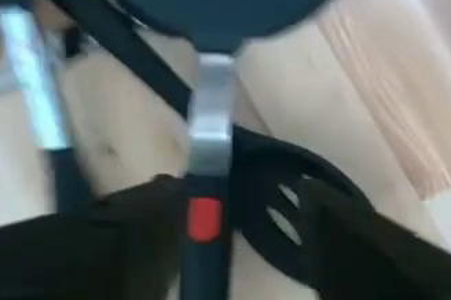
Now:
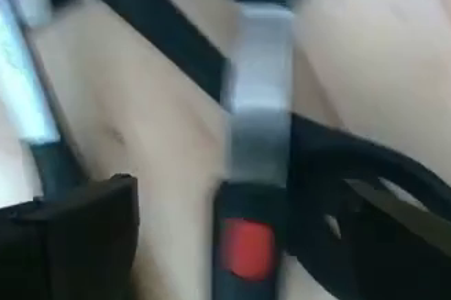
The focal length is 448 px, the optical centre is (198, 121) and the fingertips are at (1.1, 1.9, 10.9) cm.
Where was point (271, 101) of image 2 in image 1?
[220, 118]
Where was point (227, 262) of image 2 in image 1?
[190, 230]
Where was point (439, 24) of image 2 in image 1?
[335, 68]
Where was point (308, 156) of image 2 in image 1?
[245, 154]
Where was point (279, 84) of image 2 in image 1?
[226, 107]
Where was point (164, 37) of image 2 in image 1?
[150, 76]
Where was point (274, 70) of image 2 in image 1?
[222, 98]
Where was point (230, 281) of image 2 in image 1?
[193, 246]
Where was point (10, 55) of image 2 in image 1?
[41, 86]
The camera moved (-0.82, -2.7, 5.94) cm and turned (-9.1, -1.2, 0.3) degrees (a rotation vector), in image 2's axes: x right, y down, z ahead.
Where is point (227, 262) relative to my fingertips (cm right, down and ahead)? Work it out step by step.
In image 1: (190, 230)
Lens distortion: small
With the camera's turn undone = (190, 230) rotated by (9.1, 1.2, -0.3) degrees = (200, 157)
Disparity in y = 157 - 262 = -105 px
Pixels from centre = 157 - 121 = 36 px
Depth = (focal length * move down - pixels from centre * move ahead) / disparity = (448 * (-2.7) - 36 * 5.94) / (-105) = (-1209.6 - 213.84) / (-105) = -1423.44 / (-105) = 13.6 cm
Right of the camera = (x - centre x) * depth / focal length = (227 - 198) * 13.6 / 448 = 0.9 cm
Down from the camera = (y - centre y) * depth / focal length = (262 - 121) * 13.6 / 448 = 4.3 cm
From the fingertips = (right, down, depth) - fingertips = (0.9, 4.3, 13.6) - (1.1, 1.9, 10.9) = (-0.2, 2.4, 2.7) cm
Would closing now pinch that exact spot? no
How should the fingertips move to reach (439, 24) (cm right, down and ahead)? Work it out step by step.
In image 1: (335, 68)
Lens distortion: small
With the camera's turn undone = (335, 68) rotated by (9.1, 1.2, -0.3) degrees = (350, -8)
Disparity in x = 350 - 439 = -89 px
Pixels from centre = 350 - 198 = 152 px
Depth = (focal length * move right - pixels from centre * move ahead) / disparity = (448 * (-0.82) - 152 * 5.94) / (-89) = (-367.36 - 902.88) / (-89) = -1270.24 / (-89) = 14.3 cm
Right of the camera = (x - centre x) * depth / focal length = (439 - 198) * 14.3 / 448 = 7.7 cm
Down from the camera = (y - centre y) * depth / focal length = (24 - 121) * 14.3 / 448 = -3.1 cm
From the fingertips = (right, down, depth) - fingertips = (7.7, -3.1, 14.3) - (1.1, 1.9, 10.9) = (6.6, -5.0, 3.4) cm
Would closing now pinch that exact spot? no
